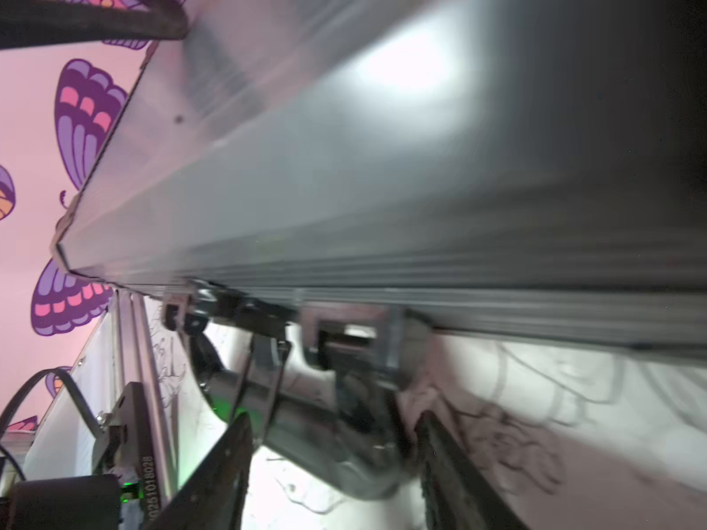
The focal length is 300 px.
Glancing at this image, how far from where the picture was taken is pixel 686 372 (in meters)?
0.08

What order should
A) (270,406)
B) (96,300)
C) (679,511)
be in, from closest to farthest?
(679,511) → (270,406) → (96,300)

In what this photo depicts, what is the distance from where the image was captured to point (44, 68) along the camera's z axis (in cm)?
28.9

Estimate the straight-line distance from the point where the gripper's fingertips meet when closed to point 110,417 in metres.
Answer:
0.27

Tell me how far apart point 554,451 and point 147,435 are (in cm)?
25.9

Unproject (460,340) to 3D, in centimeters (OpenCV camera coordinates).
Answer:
(3.9, 2.6, 11.4)

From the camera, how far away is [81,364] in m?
0.38

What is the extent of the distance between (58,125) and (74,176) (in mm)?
53

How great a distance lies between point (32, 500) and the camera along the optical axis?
156 millimetres

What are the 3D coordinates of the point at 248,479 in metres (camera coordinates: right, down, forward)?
(-0.032, 0.061, 0.090)

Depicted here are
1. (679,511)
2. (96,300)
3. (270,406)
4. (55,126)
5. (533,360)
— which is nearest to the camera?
(679,511)

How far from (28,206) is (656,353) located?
1.728ft

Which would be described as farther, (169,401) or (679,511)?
(169,401)

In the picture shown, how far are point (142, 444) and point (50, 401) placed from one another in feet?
1.23

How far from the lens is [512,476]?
9.2 centimetres

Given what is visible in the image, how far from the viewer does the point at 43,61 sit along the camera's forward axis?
0.29 meters

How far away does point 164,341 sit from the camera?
0.27 m

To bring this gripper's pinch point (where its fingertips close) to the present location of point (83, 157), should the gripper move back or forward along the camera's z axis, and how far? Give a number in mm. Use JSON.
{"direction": "forward", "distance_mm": 240}

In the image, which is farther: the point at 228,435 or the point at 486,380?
the point at 486,380

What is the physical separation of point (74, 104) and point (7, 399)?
0.39 metres

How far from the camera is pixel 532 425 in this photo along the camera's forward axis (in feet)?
0.31

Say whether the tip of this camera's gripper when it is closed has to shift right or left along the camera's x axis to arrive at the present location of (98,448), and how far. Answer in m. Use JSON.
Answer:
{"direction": "left", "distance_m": 0.201}

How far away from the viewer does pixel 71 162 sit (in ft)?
1.09

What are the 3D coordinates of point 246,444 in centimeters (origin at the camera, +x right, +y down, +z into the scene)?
(-3.2, 5.0, 8.7)

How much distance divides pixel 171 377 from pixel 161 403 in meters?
0.02

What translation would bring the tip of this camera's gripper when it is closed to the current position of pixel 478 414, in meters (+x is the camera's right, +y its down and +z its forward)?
(0.047, -0.003, 0.007)

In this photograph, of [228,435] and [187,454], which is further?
[187,454]
